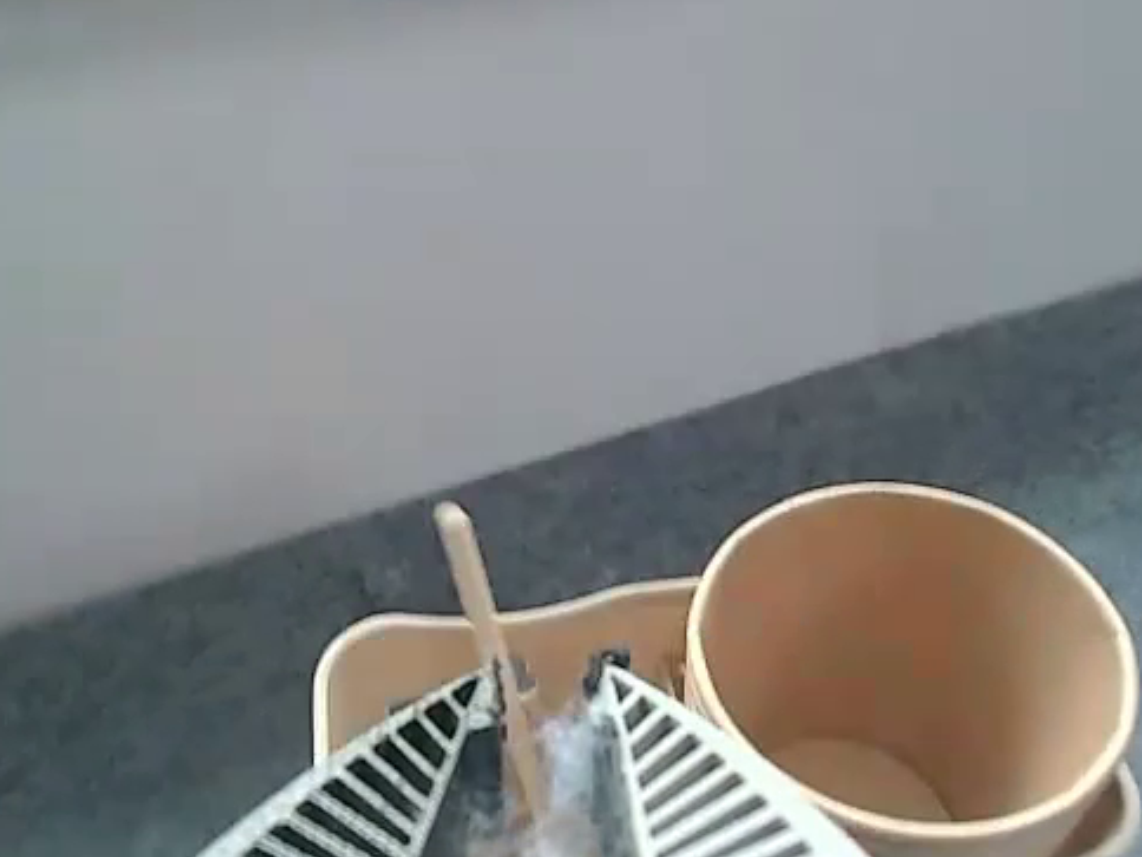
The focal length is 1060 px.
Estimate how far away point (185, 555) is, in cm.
44.3
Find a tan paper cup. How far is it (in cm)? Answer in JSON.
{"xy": [904, 645], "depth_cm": 22.9}
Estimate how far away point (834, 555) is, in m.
0.216
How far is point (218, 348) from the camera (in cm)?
38.3
